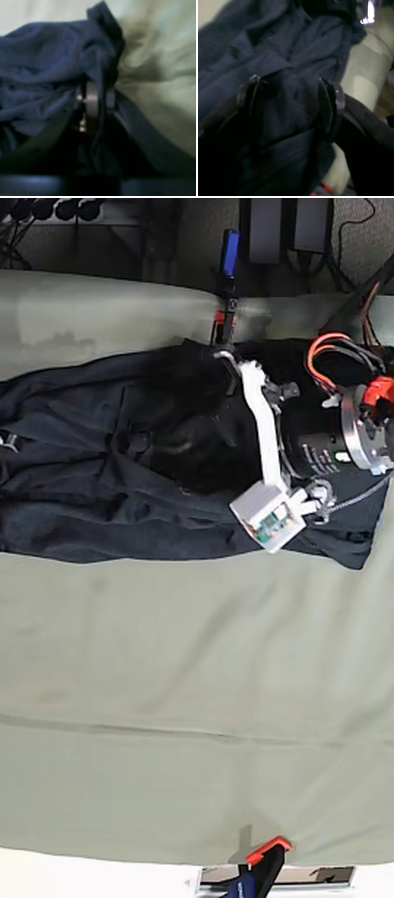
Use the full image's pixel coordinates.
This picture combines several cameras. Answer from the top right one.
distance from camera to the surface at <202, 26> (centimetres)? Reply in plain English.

In this image, the depth of the surface at <202, 26> is roughly 16.2 centimetres.

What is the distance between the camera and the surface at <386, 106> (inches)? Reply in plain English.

From the lens, the surface at <386, 106> is about 43.5 inches away.

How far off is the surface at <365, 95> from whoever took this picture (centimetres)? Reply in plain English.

Relative to the camera, the surface at <365, 95> sits at a depth of 21.0 centimetres.

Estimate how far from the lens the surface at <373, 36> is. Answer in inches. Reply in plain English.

The range from the camera to the surface at <373, 36> is 9.6 inches.

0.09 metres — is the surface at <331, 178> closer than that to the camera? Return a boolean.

false

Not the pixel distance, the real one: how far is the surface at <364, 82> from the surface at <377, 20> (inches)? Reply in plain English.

The direct distance between the surface at <364, 82> and the surface at <377, 20> works out to 5.0 inches.

